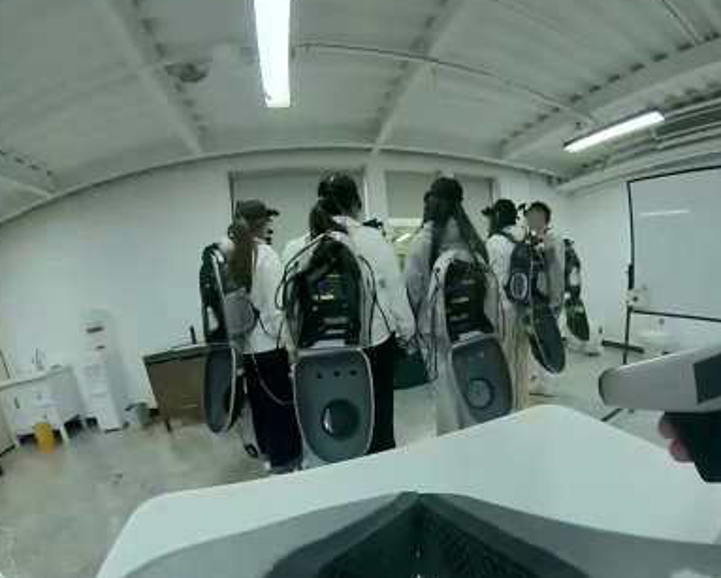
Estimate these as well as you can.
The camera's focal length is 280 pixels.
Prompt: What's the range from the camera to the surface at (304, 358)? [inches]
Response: That's 41.4 inches.

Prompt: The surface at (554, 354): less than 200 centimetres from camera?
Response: yes

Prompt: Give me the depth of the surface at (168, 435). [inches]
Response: The camera is 87.5 inches from the surface at (168, 435).

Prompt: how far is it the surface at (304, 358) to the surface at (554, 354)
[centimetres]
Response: Around 143.0 centimetres, point to point.

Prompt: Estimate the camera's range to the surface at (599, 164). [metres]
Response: About 3.205 metres from the camera.

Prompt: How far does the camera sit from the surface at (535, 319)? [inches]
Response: That's 58.4 inches.

